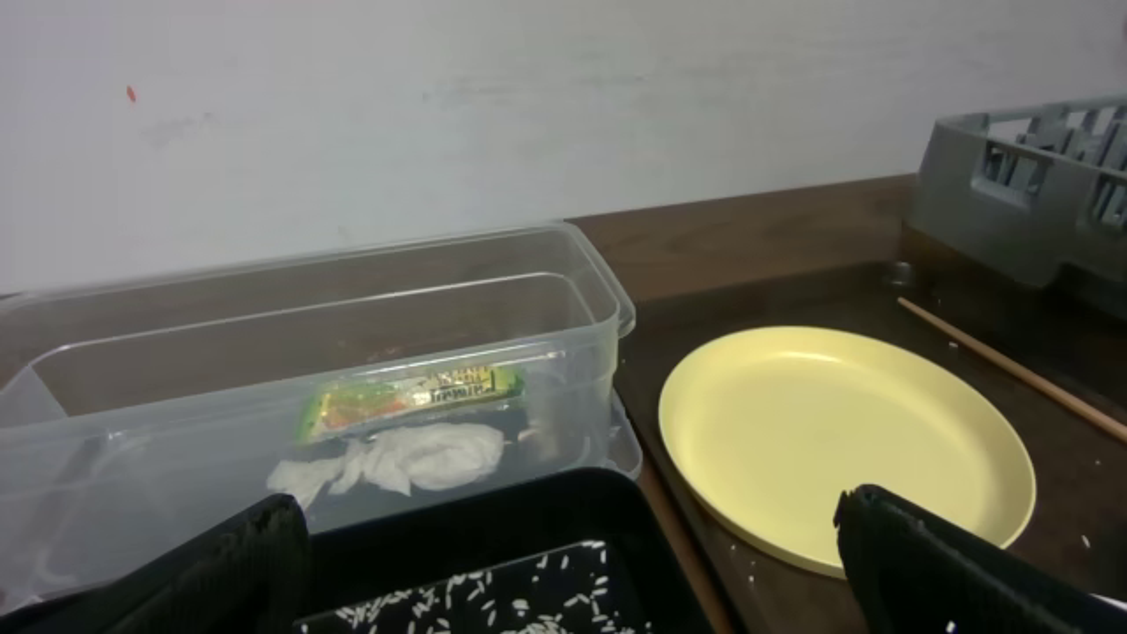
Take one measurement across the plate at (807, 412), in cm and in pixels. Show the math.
Actual size ≈ 17.6 cm
Edges: (681, 474), (1002, 415)
Size in the image = √((1002 − 681)² + (474 − 415)²) = 326 px
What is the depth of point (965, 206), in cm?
51.0
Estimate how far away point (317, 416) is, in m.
0.24
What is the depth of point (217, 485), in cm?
24.6
